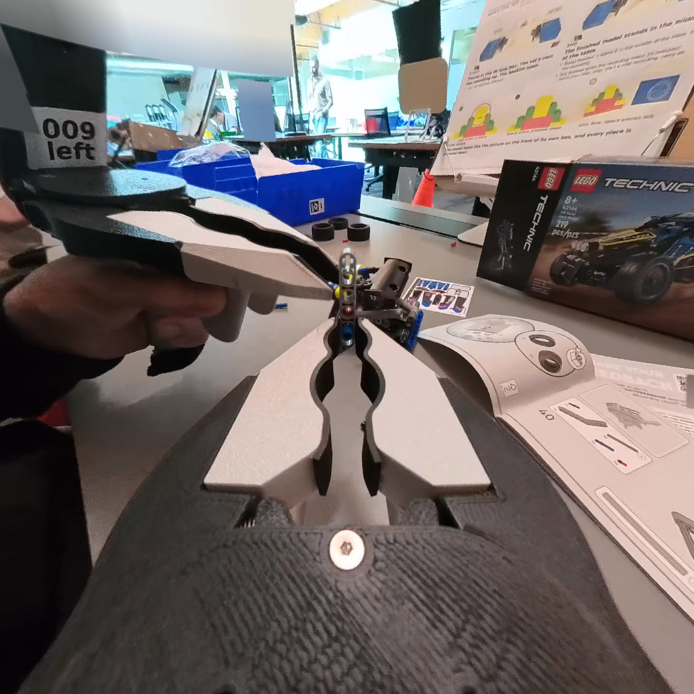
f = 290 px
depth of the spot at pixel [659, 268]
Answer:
271 millimeters
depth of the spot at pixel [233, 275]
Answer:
124 millimeters
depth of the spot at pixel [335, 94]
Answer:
4870 millimeters
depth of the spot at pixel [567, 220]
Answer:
304 millimeters
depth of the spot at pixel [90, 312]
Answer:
165 millimeters
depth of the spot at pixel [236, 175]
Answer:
691 millimeters
